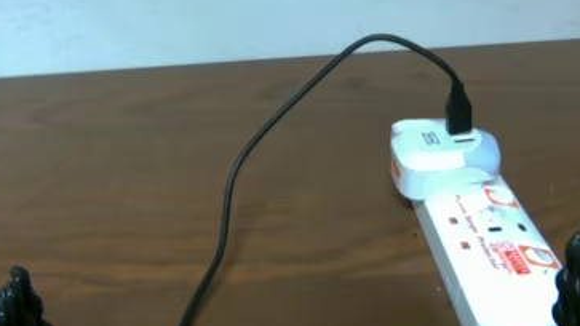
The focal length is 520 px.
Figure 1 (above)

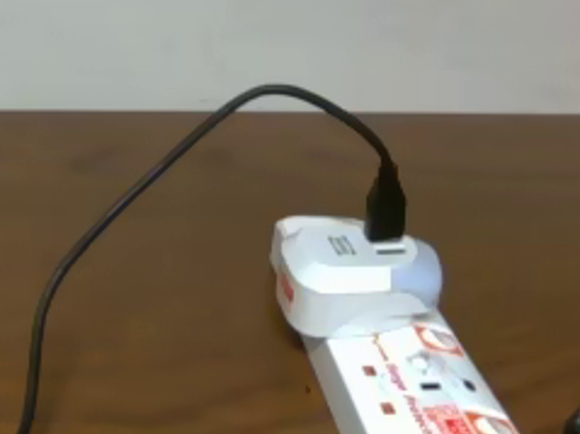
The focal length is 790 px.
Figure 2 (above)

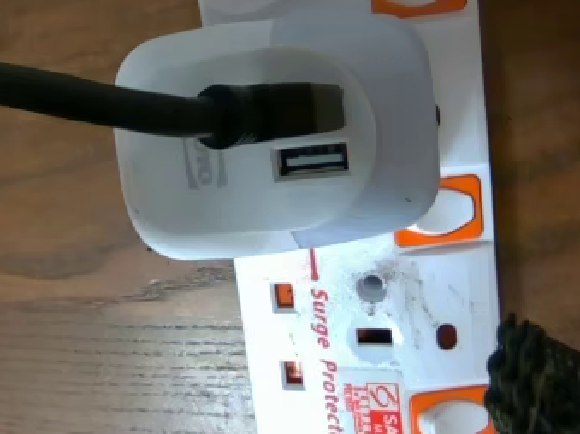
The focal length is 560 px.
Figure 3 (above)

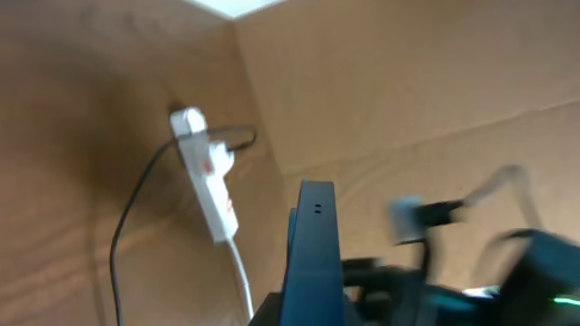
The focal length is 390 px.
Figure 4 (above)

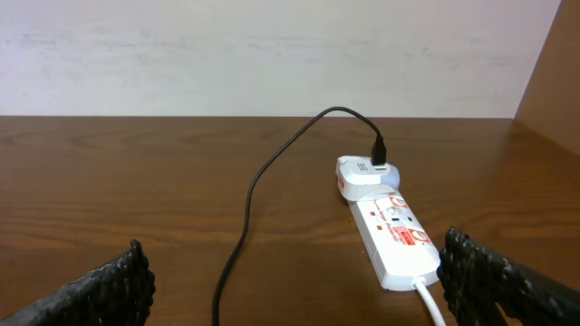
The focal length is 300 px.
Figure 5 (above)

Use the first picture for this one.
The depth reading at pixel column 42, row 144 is 490 mm.
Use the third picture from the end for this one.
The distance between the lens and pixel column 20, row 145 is 186 mm.
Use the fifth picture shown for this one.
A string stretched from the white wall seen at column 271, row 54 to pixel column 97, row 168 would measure 352 mm.
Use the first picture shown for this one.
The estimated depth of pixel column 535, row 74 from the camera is 554 mm.
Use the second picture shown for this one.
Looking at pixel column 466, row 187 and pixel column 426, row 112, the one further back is pixel column 426, row 112.
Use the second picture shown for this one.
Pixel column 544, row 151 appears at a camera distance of 627 mm.
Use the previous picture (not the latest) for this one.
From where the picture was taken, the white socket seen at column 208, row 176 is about 574 mm away.
